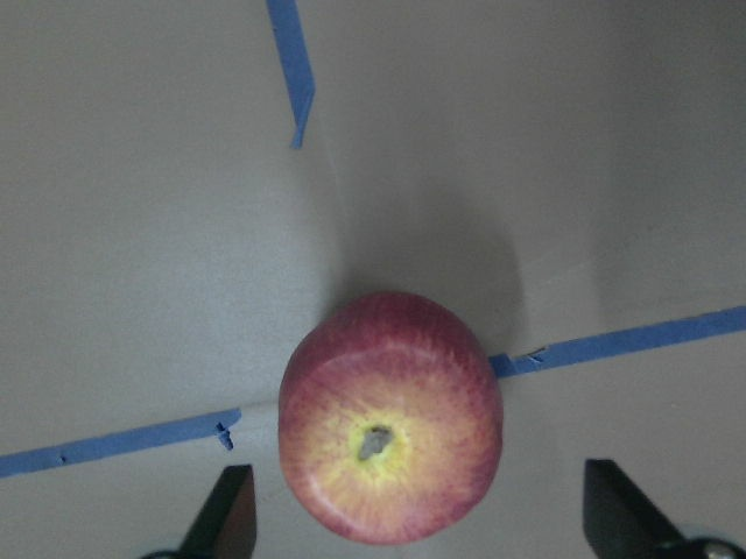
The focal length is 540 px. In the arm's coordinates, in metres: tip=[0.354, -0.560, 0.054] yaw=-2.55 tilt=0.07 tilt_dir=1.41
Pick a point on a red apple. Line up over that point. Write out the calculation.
Red apple: at (392, 419)
Spot straight below the gripper: (415, 474)
Gap right in the image ≈ -0.006 m
Gap up in the image ≈ 0.020 m
Image right, in the arm's axes = (cos(yaw), sin(yaw)) = (cos(-2.55), sin(-2.55)) = (-0.830, -0.558)
Image up, in the arm's axes = (-sin(yaw), cos(yaw)) = (0.558, -0.830)
Move = gap right · image right + gap up · image up = -0.006 · (-0.830, -0.558) + 0.020 · (0.558, -0.830) = (0.016, -0.013) m
Target = tip + move = (0.354, -0.560) + (0.016, -0.013) = (0.370, -0.573) m
Distance to move = √(0.016² + (-0.013)²) = 0.021 m
Lined up before moving (within 0.02 m)? 0.021 ≥ 0.02, so no
